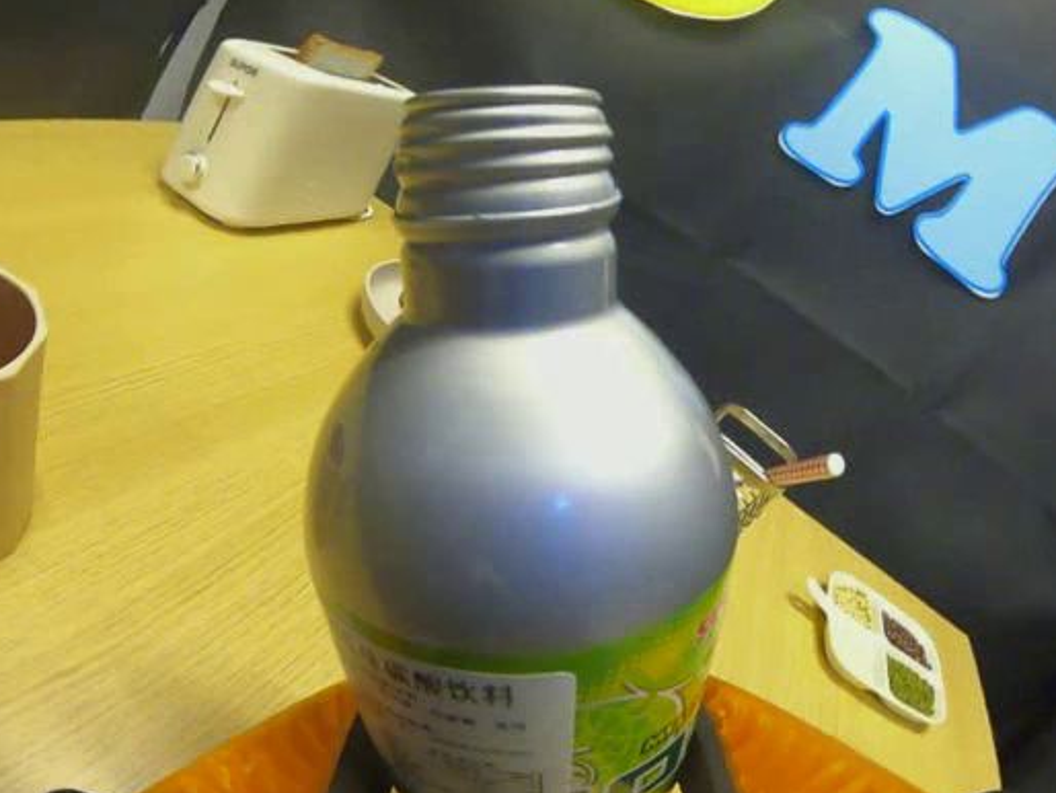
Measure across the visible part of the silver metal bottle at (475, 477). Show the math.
True size: about 5.6 cm
Endpoints: (321, 435), (733, 548)
Apparent size = sqrt((733 - 321)^2 + (548 - 435)^2) = 427 px
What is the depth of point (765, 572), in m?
0.500
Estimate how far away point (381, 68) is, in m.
0.776
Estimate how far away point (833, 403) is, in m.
0.708
